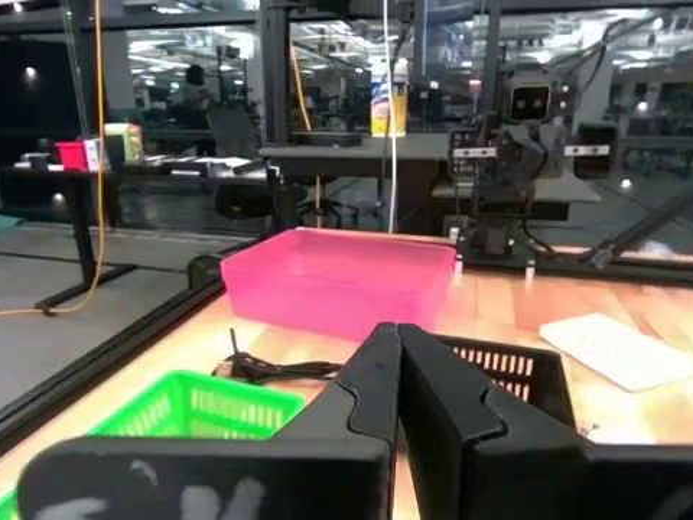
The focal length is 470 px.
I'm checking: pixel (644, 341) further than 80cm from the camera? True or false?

False.

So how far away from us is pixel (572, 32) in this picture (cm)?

303.3cm.

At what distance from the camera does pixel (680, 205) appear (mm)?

646mm.

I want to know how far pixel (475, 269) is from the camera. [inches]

29.4in.

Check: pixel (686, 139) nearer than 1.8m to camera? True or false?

False.

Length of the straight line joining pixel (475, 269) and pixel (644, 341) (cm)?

27.8cm.

